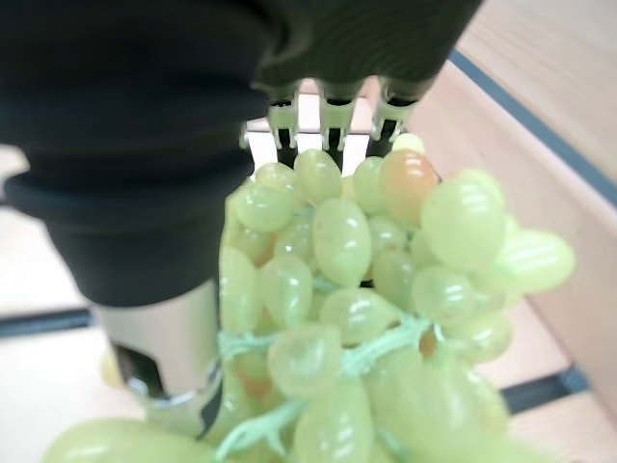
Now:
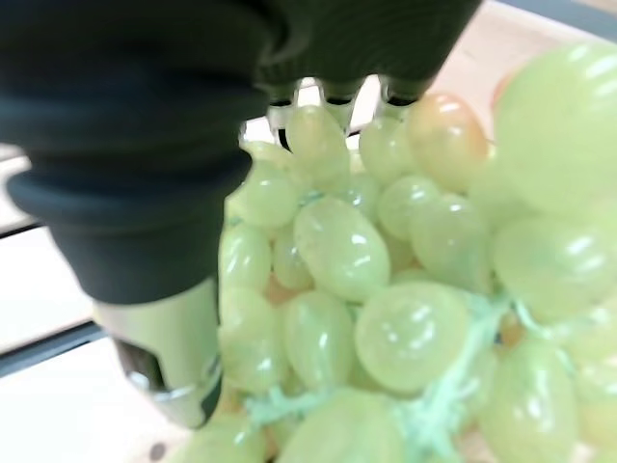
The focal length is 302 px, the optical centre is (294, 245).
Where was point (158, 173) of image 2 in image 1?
on the gripper
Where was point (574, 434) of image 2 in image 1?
out of view
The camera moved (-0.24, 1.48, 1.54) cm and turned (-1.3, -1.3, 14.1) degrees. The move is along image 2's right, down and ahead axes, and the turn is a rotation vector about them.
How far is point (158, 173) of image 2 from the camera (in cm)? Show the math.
In image 1: it moves with the camera, so can't triangulate
Depth ~ 4.9 cm
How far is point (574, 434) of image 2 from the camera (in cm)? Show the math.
In image 1: out of view, so can't triangulate
Depth ~ 8.4 cm
